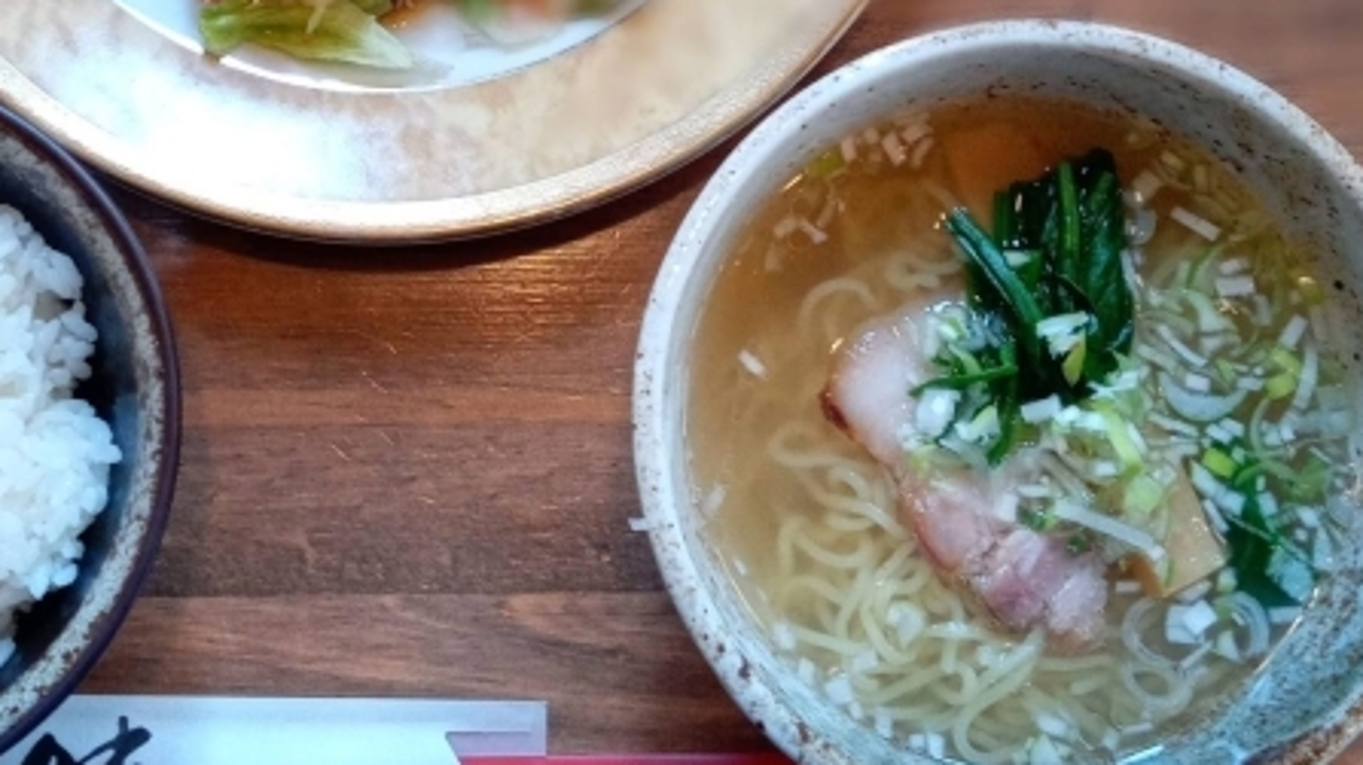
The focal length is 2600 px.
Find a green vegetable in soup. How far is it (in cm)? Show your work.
Location: (1044, 294)
Edges: (998, 461), (1083, 156)
Span in the image = √((1083 - 998)² + (461 - 156)²) = 317 px
Real span ≈ 5.4 cm
Distance = focal length × real span / span in the image = 2600 × 5.4 / 317 = 44.3 cm
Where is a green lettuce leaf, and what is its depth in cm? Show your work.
Location: (300, 25)
Edges: (202, 7), (407, 47)
Span in the image = √((407 - 202)² + (47 - 7)²) = 209 px
Real span ≈ 3.8 cm
Distance = focal length × real span / span in the image = 2600 × 3.8 / 209 = 47.3 cm
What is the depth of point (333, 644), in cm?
46.4
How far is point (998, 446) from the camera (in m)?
0.435
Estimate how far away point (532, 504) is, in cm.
46.6
